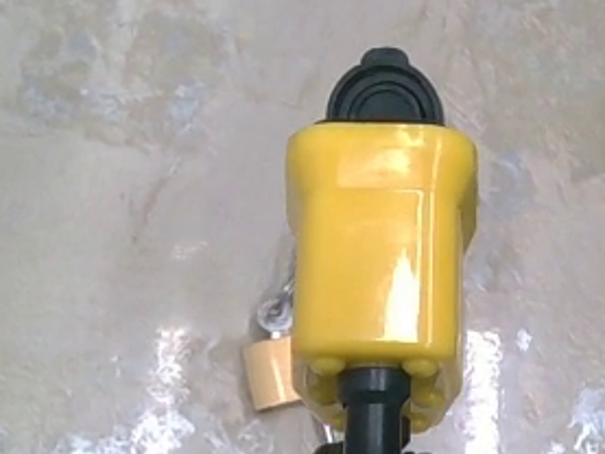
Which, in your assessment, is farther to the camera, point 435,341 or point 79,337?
point 79,337

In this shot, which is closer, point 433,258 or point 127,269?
point 433,258

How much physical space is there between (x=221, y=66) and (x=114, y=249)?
0.100m

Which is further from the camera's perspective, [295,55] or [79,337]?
[295,55]

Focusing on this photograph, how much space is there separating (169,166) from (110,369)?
0.092 metres

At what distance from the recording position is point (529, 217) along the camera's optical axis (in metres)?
0.377

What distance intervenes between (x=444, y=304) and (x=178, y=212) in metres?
0.263

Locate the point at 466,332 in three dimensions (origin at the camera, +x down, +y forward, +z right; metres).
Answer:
(0.044, 0.350, 0.068)

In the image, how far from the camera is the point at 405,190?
119mm

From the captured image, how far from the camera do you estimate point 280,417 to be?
1.078 ft

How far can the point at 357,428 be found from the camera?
4.54 inches

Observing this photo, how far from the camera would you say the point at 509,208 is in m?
0.378

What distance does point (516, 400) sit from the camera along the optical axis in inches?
13.27

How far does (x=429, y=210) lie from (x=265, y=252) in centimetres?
24.6

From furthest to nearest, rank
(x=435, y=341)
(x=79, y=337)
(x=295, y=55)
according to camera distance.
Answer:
(x=295, y=55) > (x=79, y=337) > (x=435, y=341)

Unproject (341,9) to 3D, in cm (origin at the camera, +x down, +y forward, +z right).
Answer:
(-10.3, 42.2, 2.0)

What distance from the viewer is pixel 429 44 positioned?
1.367 ft

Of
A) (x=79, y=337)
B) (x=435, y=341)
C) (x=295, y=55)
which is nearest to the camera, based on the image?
(x=435, y=341)

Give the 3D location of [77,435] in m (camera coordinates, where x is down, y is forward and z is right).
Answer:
(0.077, 0.322, -0.083)

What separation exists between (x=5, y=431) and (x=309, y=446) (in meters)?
0.111

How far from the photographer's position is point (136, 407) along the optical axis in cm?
32.8

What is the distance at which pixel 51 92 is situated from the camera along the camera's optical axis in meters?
0.390

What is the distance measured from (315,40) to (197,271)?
0.424 feet
